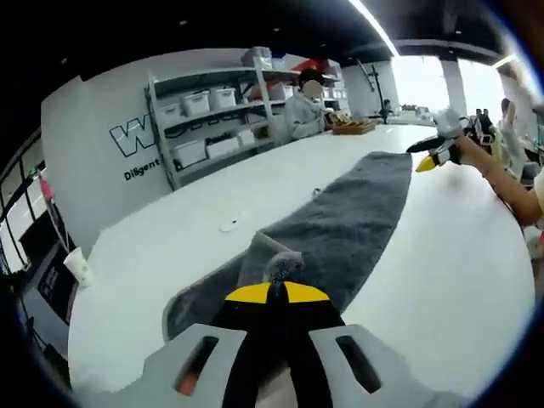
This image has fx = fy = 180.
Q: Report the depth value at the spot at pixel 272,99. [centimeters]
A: 268 cm, roughly.
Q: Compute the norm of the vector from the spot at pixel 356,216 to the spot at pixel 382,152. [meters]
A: approx 0.40 m
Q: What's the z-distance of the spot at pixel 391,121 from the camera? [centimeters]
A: Depth: 213 cm.
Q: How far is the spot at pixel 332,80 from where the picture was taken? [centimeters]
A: I'd estimate 369 cm.
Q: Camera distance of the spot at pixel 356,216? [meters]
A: I'd estimate 0.27 m.
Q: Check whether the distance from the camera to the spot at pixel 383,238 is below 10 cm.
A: No
